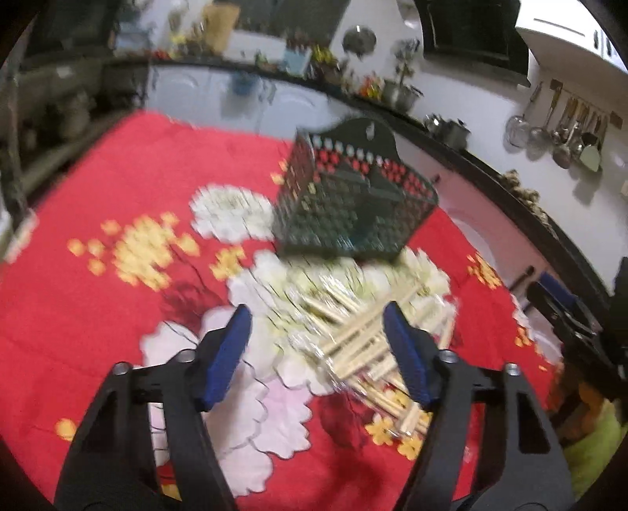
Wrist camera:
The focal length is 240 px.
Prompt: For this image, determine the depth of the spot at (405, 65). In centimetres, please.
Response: 146 cm.

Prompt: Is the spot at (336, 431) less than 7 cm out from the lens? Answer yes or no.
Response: No.

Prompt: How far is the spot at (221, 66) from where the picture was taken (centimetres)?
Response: 112 cm.

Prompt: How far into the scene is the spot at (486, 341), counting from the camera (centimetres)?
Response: 26 cm.

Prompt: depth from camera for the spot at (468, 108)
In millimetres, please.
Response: 1008 mm.

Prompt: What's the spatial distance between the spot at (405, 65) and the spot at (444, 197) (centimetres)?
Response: 165 cm.

